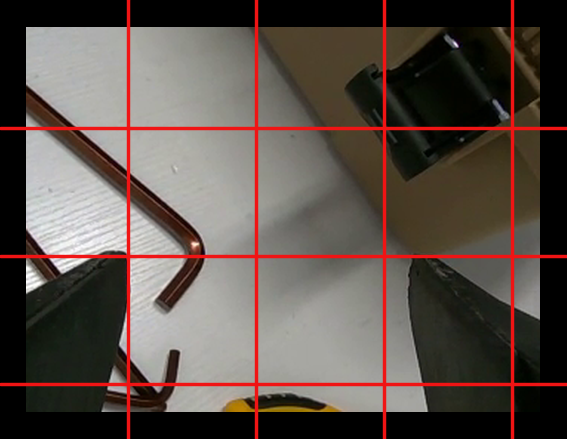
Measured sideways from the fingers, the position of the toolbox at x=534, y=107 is 10.9 centimeters to the right.
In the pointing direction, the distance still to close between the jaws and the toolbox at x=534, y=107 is 10.4 centimeters.
